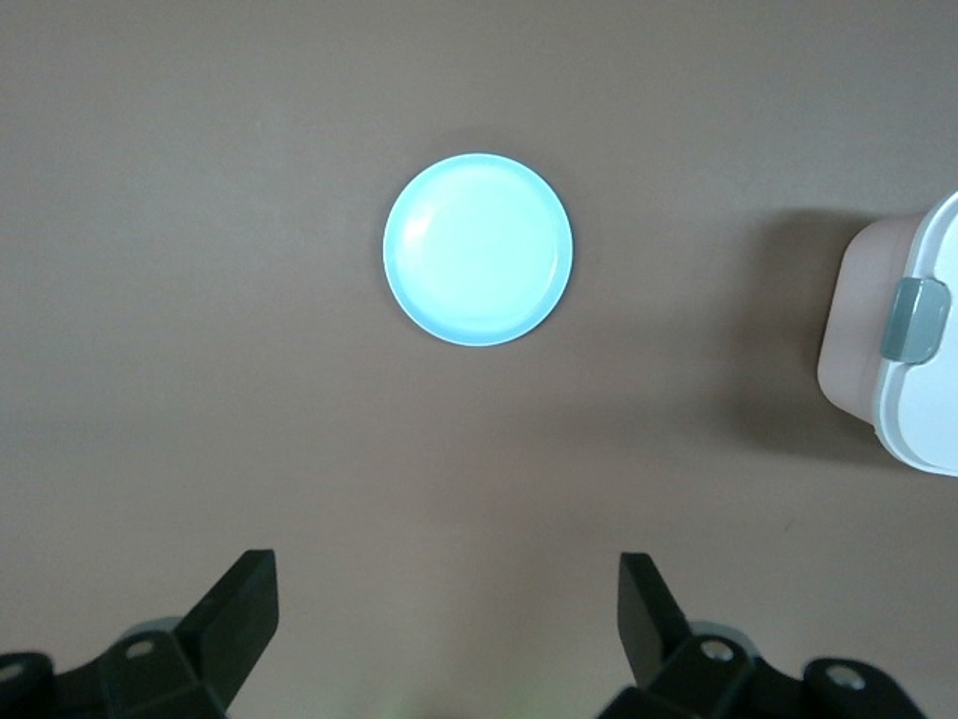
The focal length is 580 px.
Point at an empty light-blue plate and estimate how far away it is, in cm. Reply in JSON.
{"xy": [478, 249], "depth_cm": 58.3}
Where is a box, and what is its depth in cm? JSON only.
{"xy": [916, 375], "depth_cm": 45.1}
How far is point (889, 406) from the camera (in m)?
0.460
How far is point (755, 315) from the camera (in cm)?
59.8
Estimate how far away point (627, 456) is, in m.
0.624
